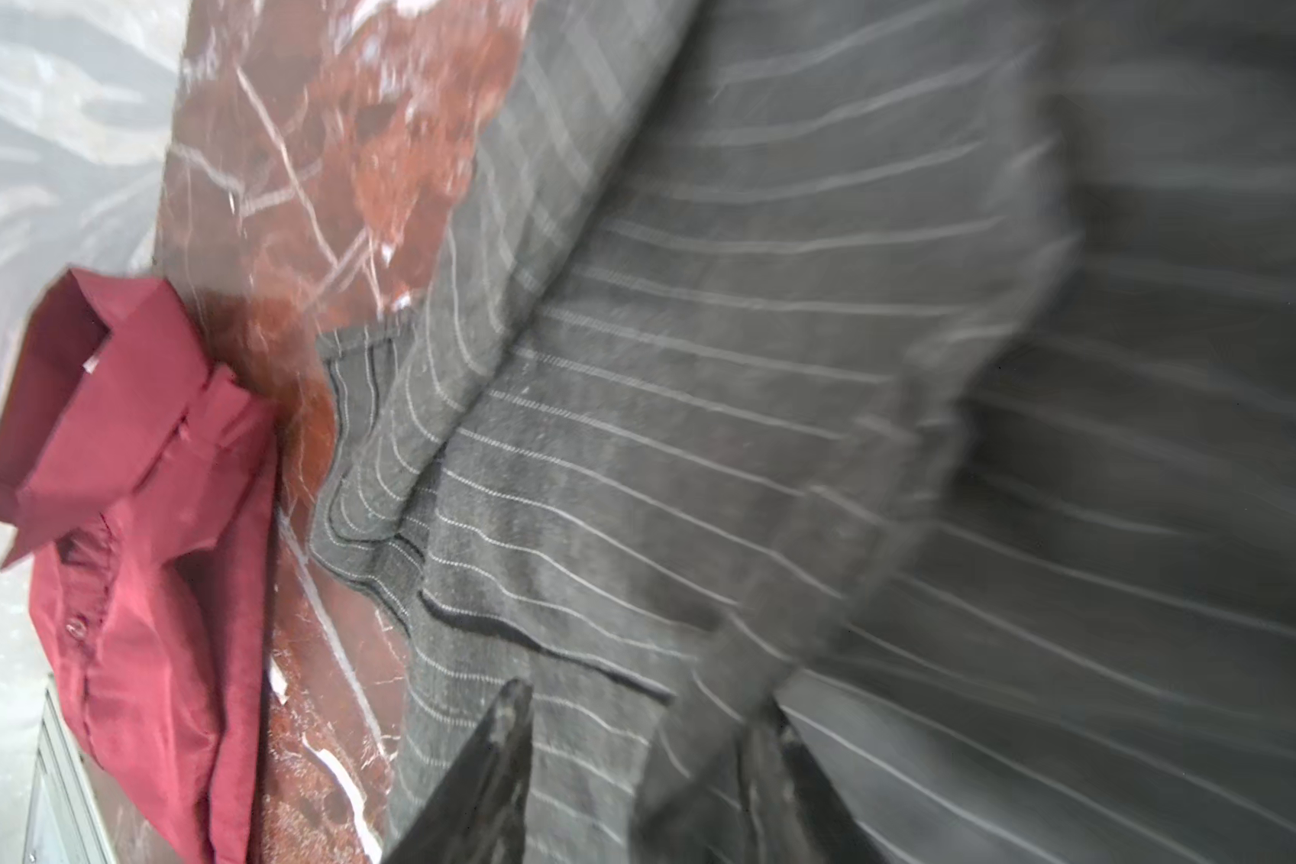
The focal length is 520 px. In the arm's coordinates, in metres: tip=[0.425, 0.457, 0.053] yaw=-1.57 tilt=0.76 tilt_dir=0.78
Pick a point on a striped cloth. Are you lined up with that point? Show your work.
Striped cloth: pixel (705, 423)
Going straight down, the gripper lands at: (690, 648)
Offset right in the picture ≈ 0.004 m
Offset up in the picture ≈ 0.049 m
Picture right, in the arm's axes = (cos(yaw), sin(yaw)) = (cos(-1.57), sin(-1.57)) = (0.001, -1.000)
Picture up, in the arm's axes = (-sin(yaw), cos(yaw)) = (1.000, 0.001)
Move = offset right × picture right + offset up × picture up = 0.004 × (0.001, -1.000) + 0.049 × (1.000, 0.001) = (0.049, -0.004) m
New position = tip + move = (0.425, 0.457) + (0.049, -0.004) = (0.474, 0.453) m
Length of the move = √(0.049² + (-0.004)²) = 0.049 m
Lined up (within 0.02 m)? 0.049 ≥ 0.02, so no
